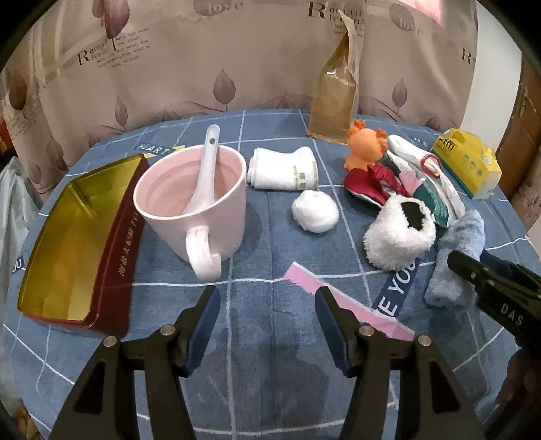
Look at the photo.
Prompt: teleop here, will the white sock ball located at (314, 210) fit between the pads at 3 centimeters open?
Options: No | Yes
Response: No

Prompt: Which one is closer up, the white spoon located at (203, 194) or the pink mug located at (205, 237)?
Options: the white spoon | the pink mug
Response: the pink mug

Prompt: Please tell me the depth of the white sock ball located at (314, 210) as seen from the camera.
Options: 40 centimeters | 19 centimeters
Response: 19 centimeters

